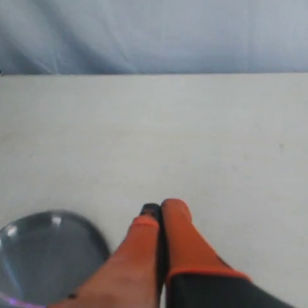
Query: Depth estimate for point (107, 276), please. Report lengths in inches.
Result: 3 inches
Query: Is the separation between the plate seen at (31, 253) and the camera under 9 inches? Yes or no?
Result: No
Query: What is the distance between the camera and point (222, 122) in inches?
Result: 22 inches
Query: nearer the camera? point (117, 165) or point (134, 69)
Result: Point (117, 165)
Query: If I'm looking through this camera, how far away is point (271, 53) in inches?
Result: 24 inches
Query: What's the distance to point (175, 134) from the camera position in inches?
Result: 23 inches
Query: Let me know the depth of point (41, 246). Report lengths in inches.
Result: 19 inches
